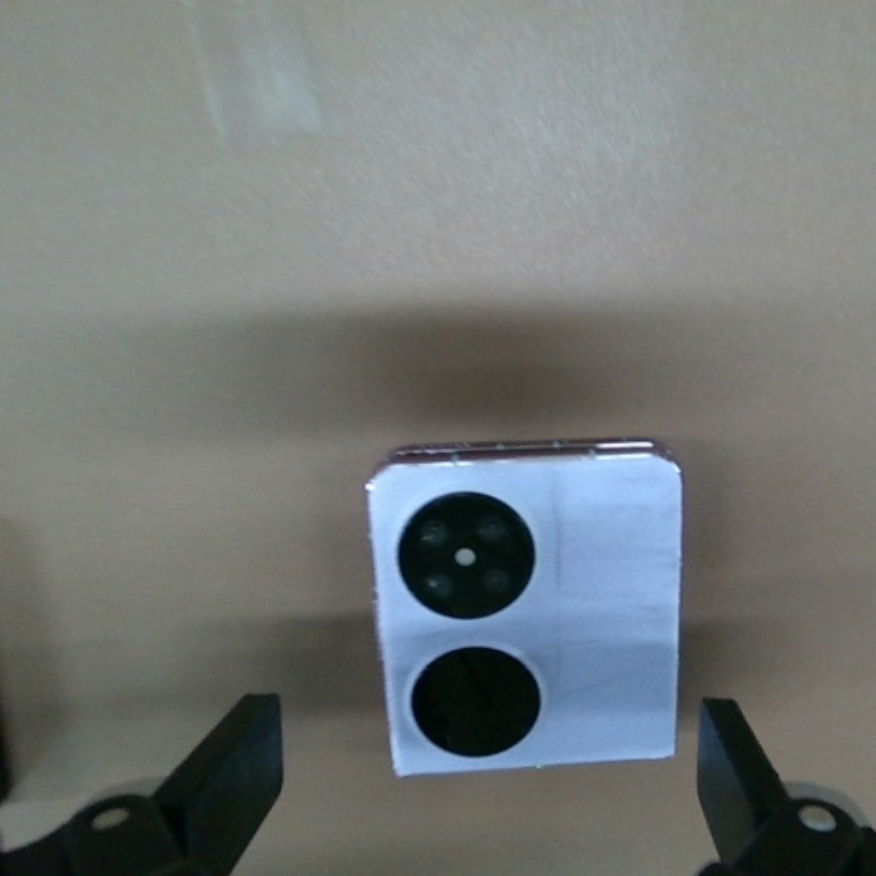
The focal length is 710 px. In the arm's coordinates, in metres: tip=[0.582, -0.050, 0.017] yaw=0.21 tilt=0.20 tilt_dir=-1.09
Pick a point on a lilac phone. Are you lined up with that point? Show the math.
Lilac phone: pixel (530, 603)
Spot straight below the gripper: (492, 688)
Offset right in the picture: about 0.010 m
Offset up in the picture: about 0.022 m
Picture right, in the arm's axes = (cos(yaw), sin(yaw)) = (cos(0.21), sin(0.21)) = (0.978, 0.208)
Picture up, in the arm's axes = (-sin(yaw), cos(yaw)) = (-0.208, 0.978)
Move = offset right * picture right + offset up * picture up = 0.010 * (0.978, 0.208) + 0.022 * (-0.208, 0.978) = (0.005, 0.024) m
Target = tip + move = (0.582, -0.050) + (0.005, 0.024) = (0.587, -0.026) m
Distance to move = sqrt(0.005^2 + 0.024^2) = 0.025 m
Lined up (within 0.02 m)? 0.025 >= 0.02, so no
